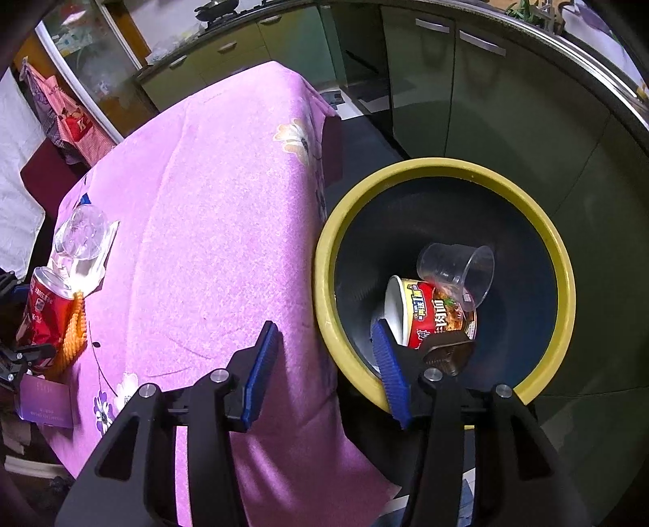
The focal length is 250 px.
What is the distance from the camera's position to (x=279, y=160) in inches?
7.19

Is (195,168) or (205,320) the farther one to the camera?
(195,168)

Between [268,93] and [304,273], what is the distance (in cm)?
23.0

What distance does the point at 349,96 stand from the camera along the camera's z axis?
1.419 m

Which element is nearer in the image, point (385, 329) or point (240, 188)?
point (385, 329)

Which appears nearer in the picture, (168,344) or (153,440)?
(153,440)

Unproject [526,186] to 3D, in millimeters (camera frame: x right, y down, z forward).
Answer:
(440, -175, 383)

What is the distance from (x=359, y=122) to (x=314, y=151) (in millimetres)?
1305

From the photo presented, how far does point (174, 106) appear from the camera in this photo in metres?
0.288

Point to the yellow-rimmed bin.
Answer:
(559, 259)

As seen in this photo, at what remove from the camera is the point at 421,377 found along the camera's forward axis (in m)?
0.072

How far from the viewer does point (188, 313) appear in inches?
5.62

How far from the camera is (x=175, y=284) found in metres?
0.155

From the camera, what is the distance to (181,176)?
0.688 feet

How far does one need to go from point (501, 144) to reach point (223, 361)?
0.634 metres

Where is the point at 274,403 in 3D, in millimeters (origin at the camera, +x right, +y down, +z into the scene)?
(-24, 69, 112)

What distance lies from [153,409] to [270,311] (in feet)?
0.276

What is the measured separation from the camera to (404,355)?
88mm
